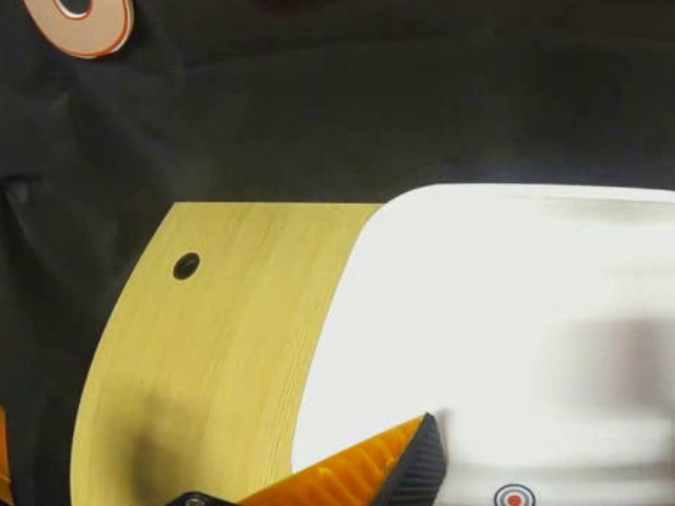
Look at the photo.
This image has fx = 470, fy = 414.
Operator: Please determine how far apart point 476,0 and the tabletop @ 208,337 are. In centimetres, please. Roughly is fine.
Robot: approximately 53 centimetres
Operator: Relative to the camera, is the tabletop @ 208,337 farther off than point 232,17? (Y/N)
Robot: Y
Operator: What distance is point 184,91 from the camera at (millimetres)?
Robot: approximately 449 millimetres
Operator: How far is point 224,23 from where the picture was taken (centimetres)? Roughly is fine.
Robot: approximately 34 centimetres
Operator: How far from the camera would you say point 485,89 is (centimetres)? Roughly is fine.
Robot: approximately 33 centimetres
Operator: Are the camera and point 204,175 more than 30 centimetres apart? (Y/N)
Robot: Y
